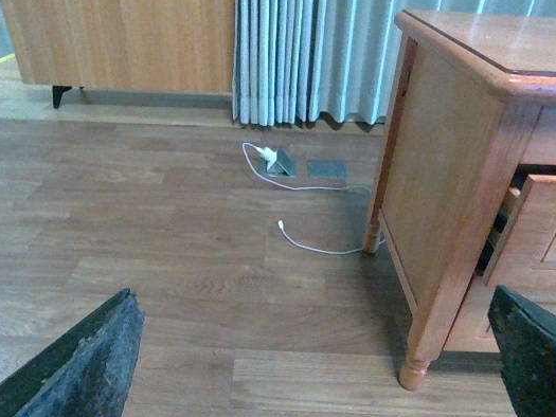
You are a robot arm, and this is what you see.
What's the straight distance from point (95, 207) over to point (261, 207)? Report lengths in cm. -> 44.2
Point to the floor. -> (122, 237)
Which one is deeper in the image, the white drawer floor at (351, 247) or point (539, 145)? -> no white drawer floor in view
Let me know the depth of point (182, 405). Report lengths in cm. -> 64.5
